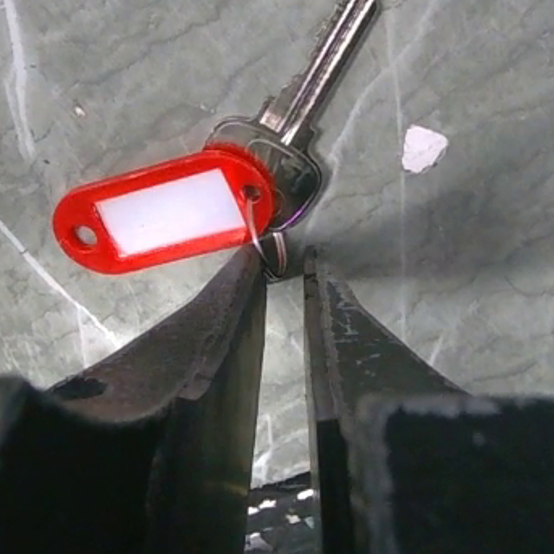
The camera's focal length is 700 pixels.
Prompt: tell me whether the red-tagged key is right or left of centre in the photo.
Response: left

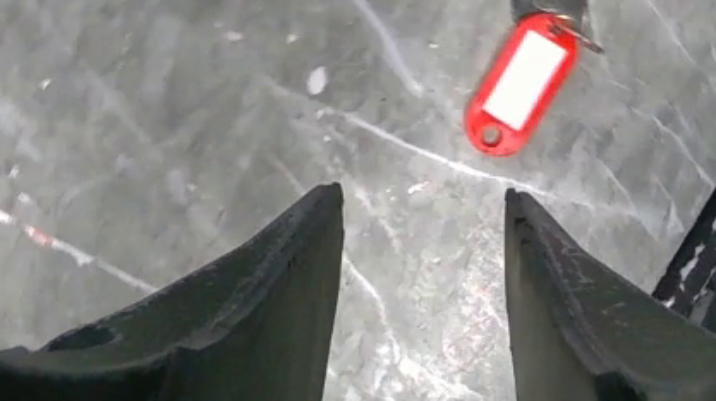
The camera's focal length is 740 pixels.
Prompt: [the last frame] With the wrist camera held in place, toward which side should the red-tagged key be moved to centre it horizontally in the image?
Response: left

